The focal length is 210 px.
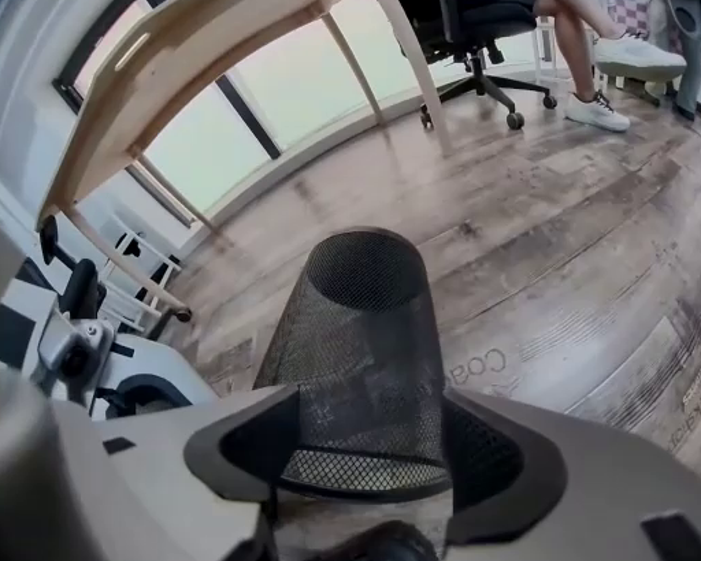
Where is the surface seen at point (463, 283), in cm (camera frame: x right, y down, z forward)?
(20.7, 0.5, 34.6)

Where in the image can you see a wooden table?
[215,41]

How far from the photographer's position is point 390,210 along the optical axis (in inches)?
21.74

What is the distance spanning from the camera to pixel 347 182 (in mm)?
765

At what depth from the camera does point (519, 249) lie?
0.326 m

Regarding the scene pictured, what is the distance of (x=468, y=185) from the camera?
0.478m

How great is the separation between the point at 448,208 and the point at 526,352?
1.200ft

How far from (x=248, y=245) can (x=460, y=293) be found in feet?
2.743

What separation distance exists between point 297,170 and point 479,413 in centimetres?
133.7

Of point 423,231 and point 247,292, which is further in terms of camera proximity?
point 247,292

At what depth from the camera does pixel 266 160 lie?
52.17 inches

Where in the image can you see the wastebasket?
(362, 359)

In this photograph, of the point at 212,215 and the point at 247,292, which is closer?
the point at 247,292

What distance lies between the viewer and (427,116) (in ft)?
2.484

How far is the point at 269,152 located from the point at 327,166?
621 millimetres

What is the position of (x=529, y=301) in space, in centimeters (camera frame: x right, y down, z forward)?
(29.6, 3.3, 27.2)

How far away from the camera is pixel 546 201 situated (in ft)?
1.131

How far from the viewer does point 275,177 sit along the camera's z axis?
1157 millimetres
